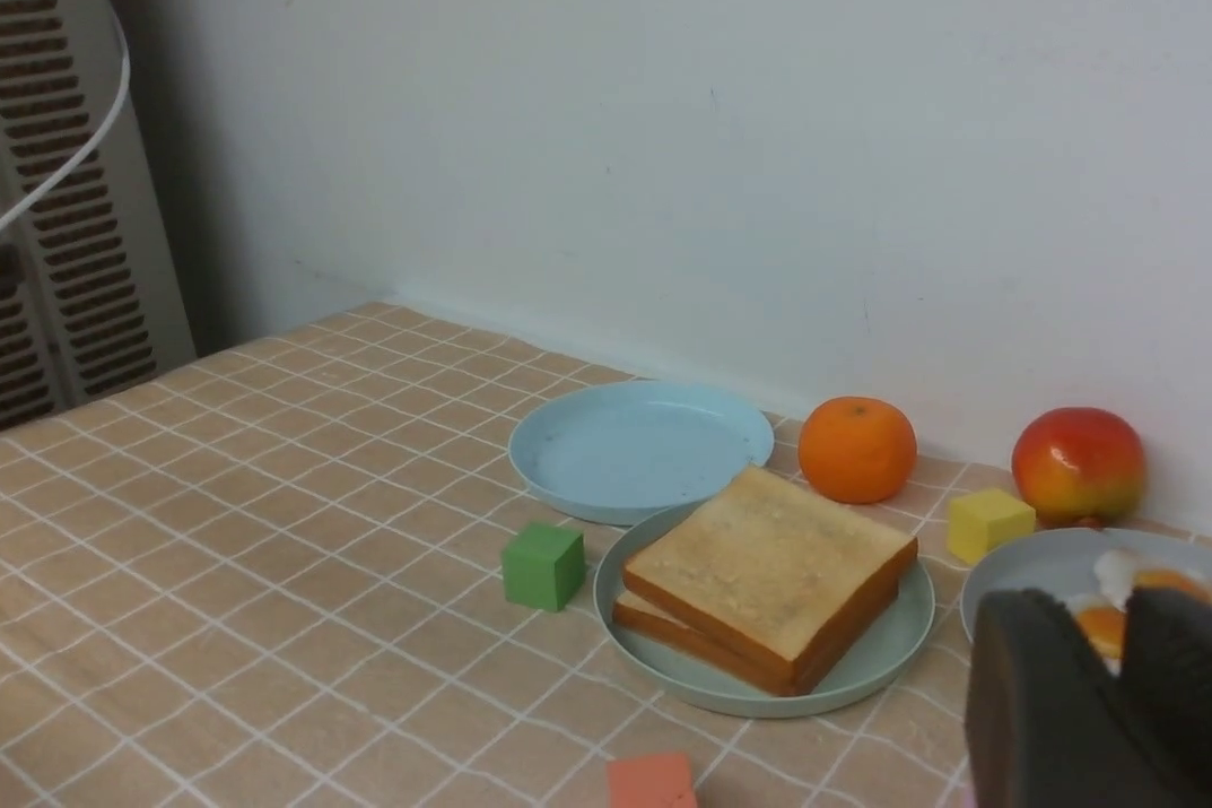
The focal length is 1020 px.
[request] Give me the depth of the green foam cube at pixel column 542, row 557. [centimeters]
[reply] 57.5
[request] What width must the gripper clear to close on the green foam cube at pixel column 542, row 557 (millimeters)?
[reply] 50
